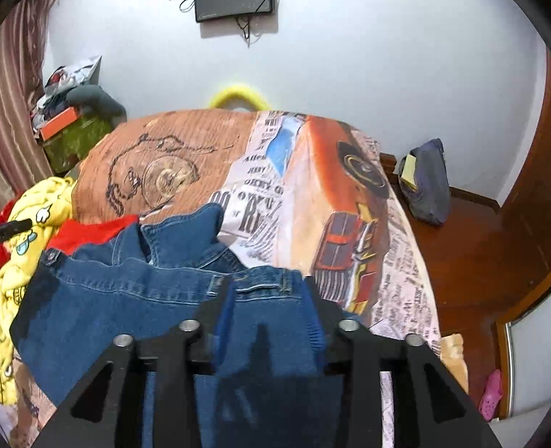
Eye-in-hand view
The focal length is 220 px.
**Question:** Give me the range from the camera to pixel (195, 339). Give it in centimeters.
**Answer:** 6.8 centimeters

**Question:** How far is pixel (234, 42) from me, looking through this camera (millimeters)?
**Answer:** 874 millimeters

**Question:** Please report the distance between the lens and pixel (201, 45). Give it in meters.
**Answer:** 0.884 meters

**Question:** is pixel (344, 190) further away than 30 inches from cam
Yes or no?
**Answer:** No

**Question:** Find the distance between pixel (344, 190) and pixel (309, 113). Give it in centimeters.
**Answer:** 91.6 centimeters

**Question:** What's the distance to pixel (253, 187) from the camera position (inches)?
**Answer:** 14.1 inches

